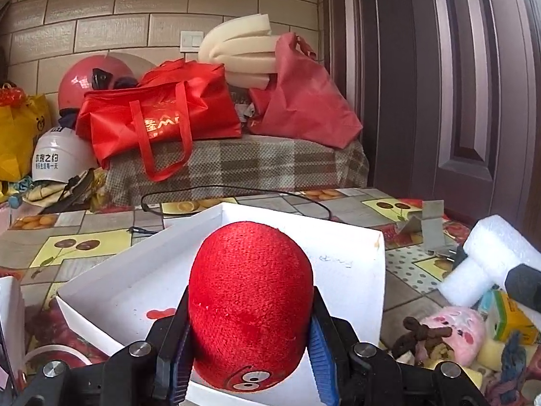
Query: Can you estimate how wide the red plush toy @ (250, 290) actually is?
a: 8 cm
b: 4 cm
Result: b
Query: What depth would a depth sensor at the camera report for the red plush toy @ (250, 290)?
a: 9 cm
b: 18 cm
c: 4 cm
Result: a
Query: Out of the pink plush and the white box @ (105, 303), which one is the farther away?
a: the pink plush
b: the white box
Result: b
